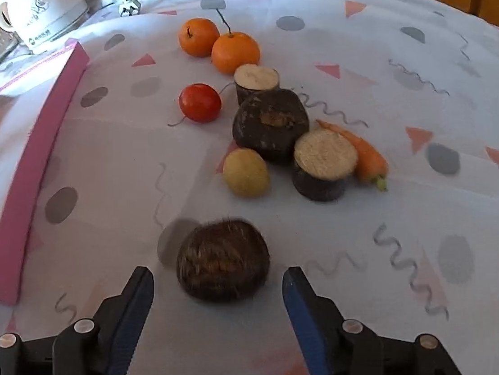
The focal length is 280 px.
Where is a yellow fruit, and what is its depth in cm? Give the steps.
Pixel: (247, 172)
Endpoints: (246, 148), (246, 198)
Apparent size = 198 − 148 = 50 px
Real size ≈ 2.8 cm
Depth = focal length × real size ÷ apparent size = 280 × 2.8 ÷ 50 = 15.7 cm
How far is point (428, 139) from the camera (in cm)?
15.5
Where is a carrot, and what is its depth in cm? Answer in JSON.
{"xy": [362, 154], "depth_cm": 14.1}
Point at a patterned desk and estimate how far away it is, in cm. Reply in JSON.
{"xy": [426, 31], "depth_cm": 19.0}
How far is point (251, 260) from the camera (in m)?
0.12
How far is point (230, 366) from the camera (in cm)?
11.2
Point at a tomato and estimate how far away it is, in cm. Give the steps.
Pixel: (199, 101)
Endpoints: (181, 92), (219, 114)
Apparent size = √((219 − 181)² + (114 − 92)²) = 44 px
Real size ≈ 3.1 cm
Depth = focal length × real size ÷ apparent size = 280 × 3.1 ÷ 44 = 19.7 cm
